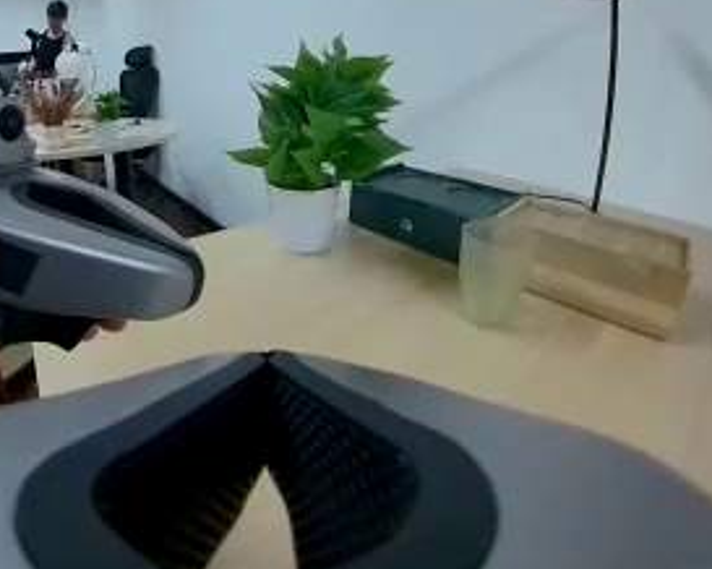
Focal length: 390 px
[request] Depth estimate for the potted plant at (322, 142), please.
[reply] Estimated at 41.7cm.
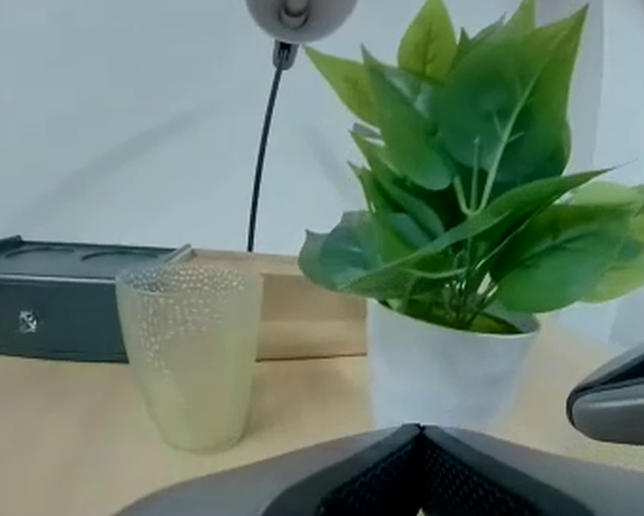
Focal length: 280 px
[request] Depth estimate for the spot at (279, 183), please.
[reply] Estimated at 70.3cm.
